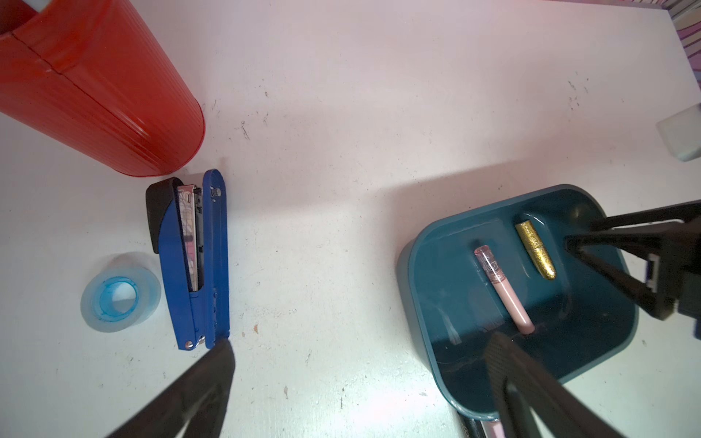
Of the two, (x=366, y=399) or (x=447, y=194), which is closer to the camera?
(x=366, y=399)

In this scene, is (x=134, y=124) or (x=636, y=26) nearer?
(x=134, y=124)

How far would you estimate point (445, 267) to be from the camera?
0.950 feet

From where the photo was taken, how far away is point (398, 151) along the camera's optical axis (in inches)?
12.18

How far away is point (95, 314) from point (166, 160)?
0.137 meters

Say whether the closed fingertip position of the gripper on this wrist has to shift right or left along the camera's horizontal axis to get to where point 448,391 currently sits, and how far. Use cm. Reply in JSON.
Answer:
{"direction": "right", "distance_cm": 8.0}

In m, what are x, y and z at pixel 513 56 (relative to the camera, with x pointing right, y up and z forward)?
(0.253, 0.231, 0.380)

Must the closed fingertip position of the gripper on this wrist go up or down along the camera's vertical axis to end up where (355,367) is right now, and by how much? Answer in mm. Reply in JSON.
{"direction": "down", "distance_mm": 96}

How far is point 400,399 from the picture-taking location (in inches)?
10.03

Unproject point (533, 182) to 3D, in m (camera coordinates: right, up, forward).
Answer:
(0.254, 0.043, 0.340)

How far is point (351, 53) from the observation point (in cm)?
32.4

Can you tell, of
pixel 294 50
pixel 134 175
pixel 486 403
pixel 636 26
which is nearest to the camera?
pixel 486 403

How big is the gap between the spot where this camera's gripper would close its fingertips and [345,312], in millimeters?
172

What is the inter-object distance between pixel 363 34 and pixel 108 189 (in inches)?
13.50

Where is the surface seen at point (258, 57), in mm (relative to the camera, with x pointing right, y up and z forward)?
(-113, 181, 298)

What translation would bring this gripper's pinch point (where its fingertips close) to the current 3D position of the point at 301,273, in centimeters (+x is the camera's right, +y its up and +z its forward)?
(-5.2, -0.8, 16.5)

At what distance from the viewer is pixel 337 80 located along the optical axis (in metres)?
0.312

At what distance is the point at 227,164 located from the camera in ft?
0.875

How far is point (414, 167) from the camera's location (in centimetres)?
31.0

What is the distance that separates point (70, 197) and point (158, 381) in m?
0.185

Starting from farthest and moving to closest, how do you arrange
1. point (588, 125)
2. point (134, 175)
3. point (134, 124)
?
point (588, 125) > point (134, 175) > point (134, 124)

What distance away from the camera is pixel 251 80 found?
0.953ft

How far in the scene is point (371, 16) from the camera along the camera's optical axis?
0.342 metres

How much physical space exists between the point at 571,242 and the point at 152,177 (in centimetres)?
44.4

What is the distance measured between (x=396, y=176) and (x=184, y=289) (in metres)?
0.245

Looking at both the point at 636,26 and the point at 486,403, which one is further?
the point at 636,26

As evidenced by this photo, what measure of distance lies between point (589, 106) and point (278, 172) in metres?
0.492
